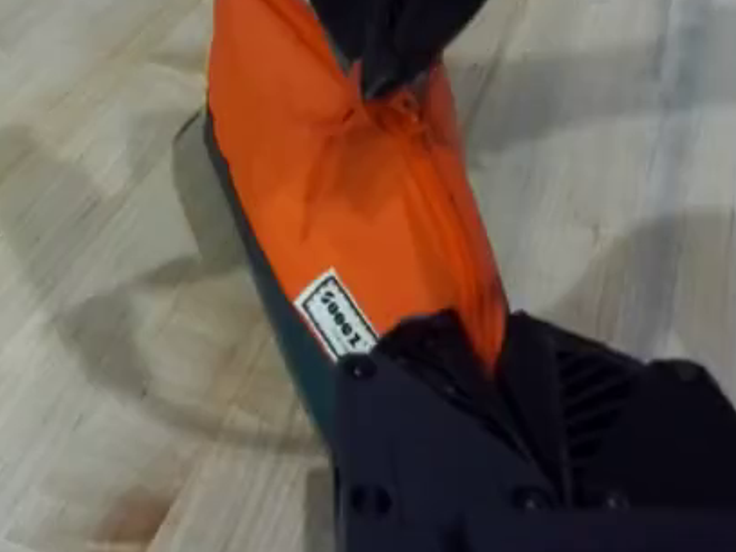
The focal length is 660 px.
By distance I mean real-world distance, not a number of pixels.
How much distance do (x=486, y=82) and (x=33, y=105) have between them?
24.7 cm

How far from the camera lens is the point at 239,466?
23.6 cm

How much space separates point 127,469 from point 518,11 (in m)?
0.36

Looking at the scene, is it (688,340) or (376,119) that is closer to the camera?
(376,119)

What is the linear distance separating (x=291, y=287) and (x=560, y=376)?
9.0 cm

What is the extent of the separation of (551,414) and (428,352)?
0.116 ft

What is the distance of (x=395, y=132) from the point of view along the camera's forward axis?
0.20m

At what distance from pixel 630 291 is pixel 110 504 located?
235mm

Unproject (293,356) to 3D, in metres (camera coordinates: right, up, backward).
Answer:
(-0.029, -0.031, -0.249)

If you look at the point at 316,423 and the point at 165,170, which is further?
the point at 165,170

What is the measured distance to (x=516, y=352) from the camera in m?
0.18

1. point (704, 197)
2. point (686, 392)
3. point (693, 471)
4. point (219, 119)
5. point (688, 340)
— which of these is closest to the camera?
point (693, 471)

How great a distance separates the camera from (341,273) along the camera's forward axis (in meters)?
0.21

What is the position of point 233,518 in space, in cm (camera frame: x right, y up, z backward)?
(-4.7, -8.4, -22.5)

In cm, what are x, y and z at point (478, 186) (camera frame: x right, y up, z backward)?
(5.5, 4.5, -33.3)

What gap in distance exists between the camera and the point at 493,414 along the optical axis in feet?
0.53

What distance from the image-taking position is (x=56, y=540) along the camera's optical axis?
0.699ft

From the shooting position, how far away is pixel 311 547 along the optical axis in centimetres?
22.3

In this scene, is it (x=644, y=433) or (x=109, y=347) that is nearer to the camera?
(x=644, y=433)

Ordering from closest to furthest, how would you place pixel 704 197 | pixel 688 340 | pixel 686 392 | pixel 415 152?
pixel 686 392 < pixel 415 152 < pixel 688 340 < pixel 704 197

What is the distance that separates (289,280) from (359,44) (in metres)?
0.08

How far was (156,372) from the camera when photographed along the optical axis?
252mm

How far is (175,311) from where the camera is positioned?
10.61 inches
